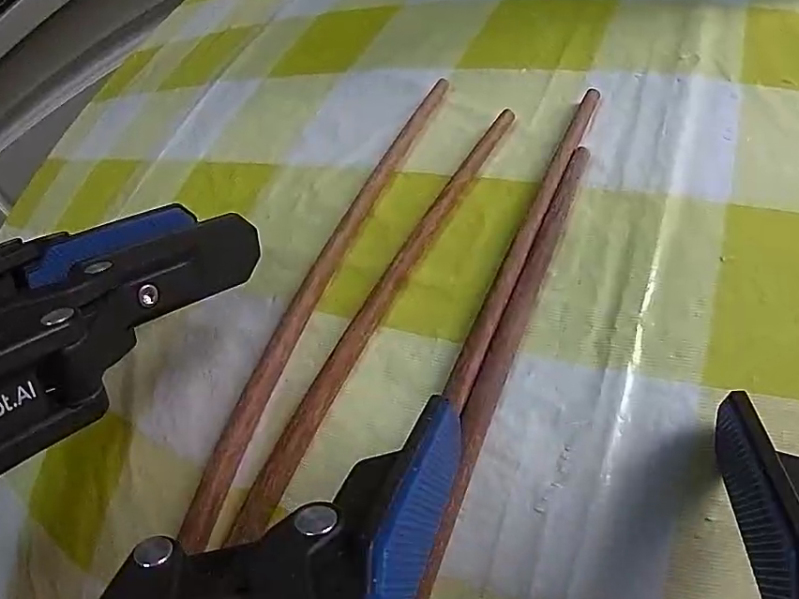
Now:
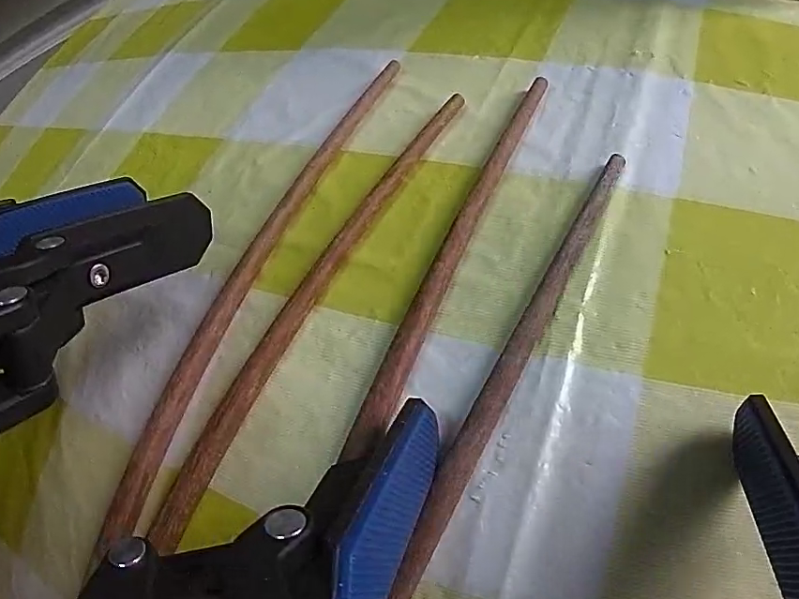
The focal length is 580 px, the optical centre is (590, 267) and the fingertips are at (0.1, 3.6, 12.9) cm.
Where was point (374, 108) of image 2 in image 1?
[426, 127]
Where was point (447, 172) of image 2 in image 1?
[502, 189]
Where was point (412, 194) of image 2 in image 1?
[468, 212]
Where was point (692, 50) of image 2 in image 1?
[737, 50]
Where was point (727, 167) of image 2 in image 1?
[778, 168]
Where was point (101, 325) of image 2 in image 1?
[166, 353]
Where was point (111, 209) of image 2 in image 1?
[158, 233]
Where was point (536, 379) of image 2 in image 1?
[597, 391]
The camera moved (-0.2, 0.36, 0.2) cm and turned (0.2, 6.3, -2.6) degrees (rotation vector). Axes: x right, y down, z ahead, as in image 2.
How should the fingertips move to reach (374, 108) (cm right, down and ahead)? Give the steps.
Same point in image 1: (426, 127)
Lens distortion: too large to triangulate
Estimated depth ≈ 19.3 cm
Right of the camera ≈ -7.8 cm
Down from the camera ≈ -5.7 cm
From the fingertips = (right, down, depth) - fingertips = (-7.8, -5.7, 19.3) - (0.1, 3.6, 12.9) = (-7.9, -9.3, 6.4) cm
Between the fingers? no
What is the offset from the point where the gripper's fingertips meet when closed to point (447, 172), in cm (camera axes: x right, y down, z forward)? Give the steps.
Same point in image 1: (502, 189)
Lens distortion: too large to triangulate
Estimated depth ≈ 17.4 cm
Right of the camera = (x - centre x) * depth / focal length = (447 - 590) * 17.4 / 580 = -4.3 cm
Down from the camera = (y - centre y) * depth / focal length = (172 - 267) * 17.4 / 580 = -2.8 cm
From the fingertips = (right, down, depth) - fingertips = (-4.3, -2.8, 17.4) - (0.1, 3.6, 12.9) = (-4.4, -6.4, 4.5) cm
Between the fingers? no
